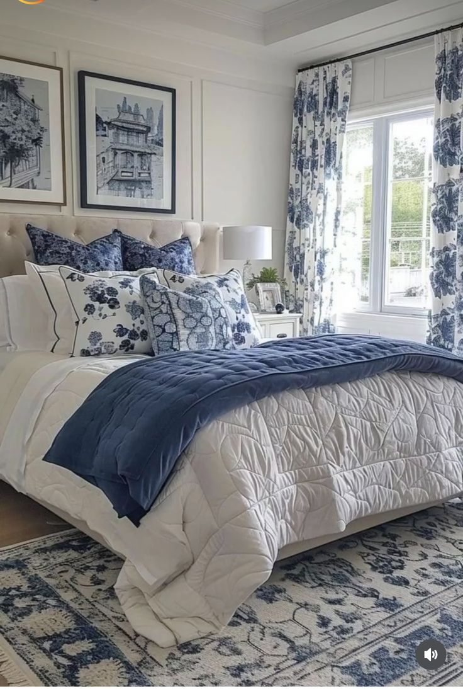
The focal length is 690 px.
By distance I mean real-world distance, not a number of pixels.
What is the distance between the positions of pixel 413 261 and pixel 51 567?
3.45 m

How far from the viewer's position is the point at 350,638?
1.99 meters

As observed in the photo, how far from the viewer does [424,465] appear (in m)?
2.71

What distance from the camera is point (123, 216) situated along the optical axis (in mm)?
4539

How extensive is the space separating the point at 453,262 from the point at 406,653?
3.05 metres

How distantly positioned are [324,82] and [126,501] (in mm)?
4105

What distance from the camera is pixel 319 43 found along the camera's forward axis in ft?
16.1

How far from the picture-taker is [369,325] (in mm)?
5188

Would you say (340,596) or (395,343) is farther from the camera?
(395,343)

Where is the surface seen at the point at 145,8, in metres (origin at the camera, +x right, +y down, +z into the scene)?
(-0.55, -2.12, 4.33)

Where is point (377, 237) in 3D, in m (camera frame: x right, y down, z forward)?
(1.09, -0.80, 5.13)

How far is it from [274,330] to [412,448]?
219cm

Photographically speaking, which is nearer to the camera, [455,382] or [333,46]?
[455,382]

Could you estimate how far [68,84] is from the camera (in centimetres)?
421

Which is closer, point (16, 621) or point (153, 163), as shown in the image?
point (16, 621)

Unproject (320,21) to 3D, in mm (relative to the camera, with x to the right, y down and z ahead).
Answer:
(589, -2132, 4539)

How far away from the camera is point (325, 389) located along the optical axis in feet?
8.29

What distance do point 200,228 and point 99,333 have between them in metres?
1.69

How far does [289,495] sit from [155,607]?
0.55m

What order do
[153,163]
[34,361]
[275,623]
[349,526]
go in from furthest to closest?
[153,163] > [34,361] > [349,526] > [275,623]

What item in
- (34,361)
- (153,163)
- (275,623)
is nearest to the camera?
(275,623)

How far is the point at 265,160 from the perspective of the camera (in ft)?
17.6

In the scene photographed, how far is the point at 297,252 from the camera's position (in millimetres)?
5434
